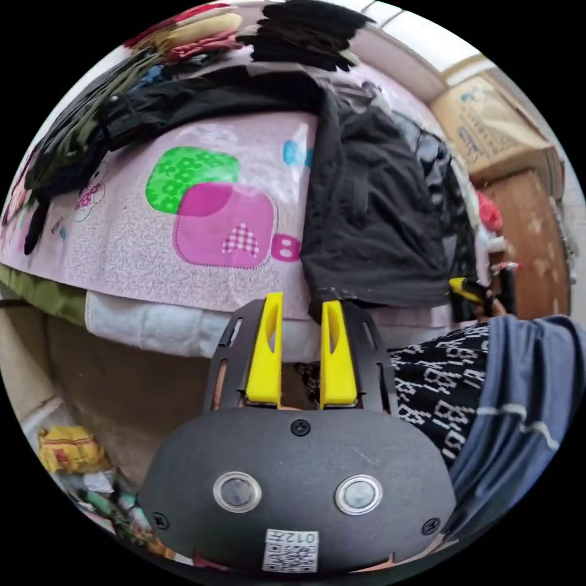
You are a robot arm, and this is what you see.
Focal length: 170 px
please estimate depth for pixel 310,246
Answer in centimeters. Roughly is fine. The camera is 25 cm from pixel 310,246.
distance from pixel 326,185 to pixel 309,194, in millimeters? I get 44 mm.
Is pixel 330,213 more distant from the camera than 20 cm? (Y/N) Y.
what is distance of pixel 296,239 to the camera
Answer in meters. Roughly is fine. The depth is 0.24 m.
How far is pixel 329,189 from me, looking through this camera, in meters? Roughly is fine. It's 0.26 m away.
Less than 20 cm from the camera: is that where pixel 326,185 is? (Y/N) N.
